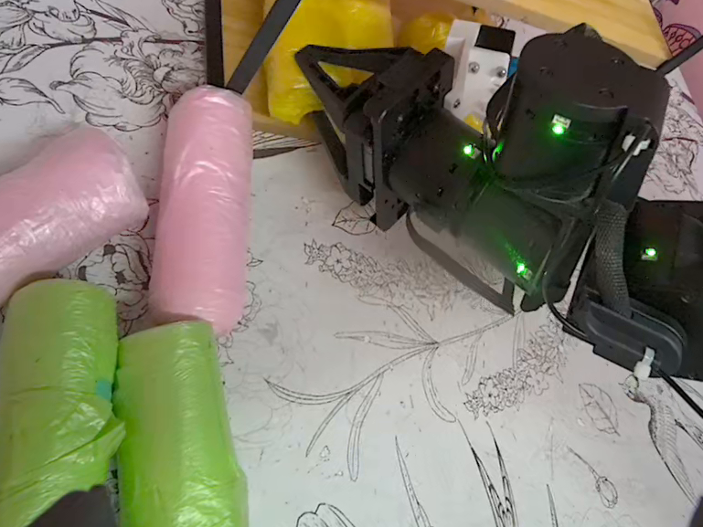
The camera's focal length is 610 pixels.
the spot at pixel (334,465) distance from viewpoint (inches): 15.3
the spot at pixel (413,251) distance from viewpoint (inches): 18.7
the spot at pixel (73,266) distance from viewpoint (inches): 14.2
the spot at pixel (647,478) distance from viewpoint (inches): 19.9
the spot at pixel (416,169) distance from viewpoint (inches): 13.1
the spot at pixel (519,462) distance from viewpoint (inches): 17.8
